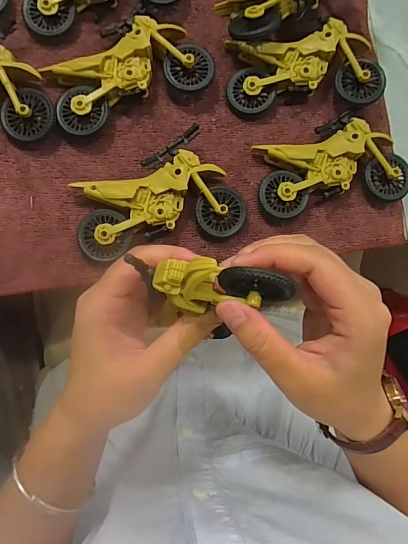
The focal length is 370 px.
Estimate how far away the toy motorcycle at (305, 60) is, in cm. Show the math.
Edge pixels: (226, 89), (385, 76)
Real span ~ 12.0 cm
Span in the image = sqrt((385 - 226)**2 + (89 - 76)**2) = 160 px
Depth = focal length * real span / span in the image = 370 * 12.0 / 160 = 27.8 cm
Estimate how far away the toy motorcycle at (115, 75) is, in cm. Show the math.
Edge pixels: (56, 119), (210, 55)
Real span ~ 11.9 cm
Span in the image = sqrt((210 - 56)**2 + (119 - 55)**2) = 167 px
Depth = focal length * real span / span in the image = 370 * 11.9 / 167 = 26.4 cm
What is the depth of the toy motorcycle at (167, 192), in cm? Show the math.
Edge pixels: (78, 245), (226, 173)
Real span ~ 11.6 cm
Span in the image = sqrt((226 - 78)**2 + (245 - 173)**2) = 165 px
Depth = focal length * real span / span in the image = 370 * 11.6 / 165 = 26.0 cm
